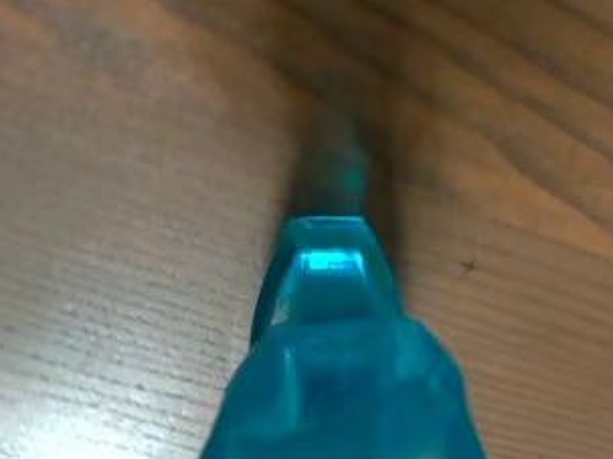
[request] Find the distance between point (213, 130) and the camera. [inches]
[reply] Roughly 7.0 inches from the viewpoint.
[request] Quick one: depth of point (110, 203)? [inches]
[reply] I'd estimate 7.0 inches.
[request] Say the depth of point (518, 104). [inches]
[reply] Approximately 7.4 inches.
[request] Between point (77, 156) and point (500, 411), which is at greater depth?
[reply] It's point (500, 411).
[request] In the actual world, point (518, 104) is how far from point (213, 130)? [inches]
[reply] Roughly 3.4 inches.
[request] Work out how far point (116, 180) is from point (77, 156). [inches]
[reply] Straight line: 0.4 inches.
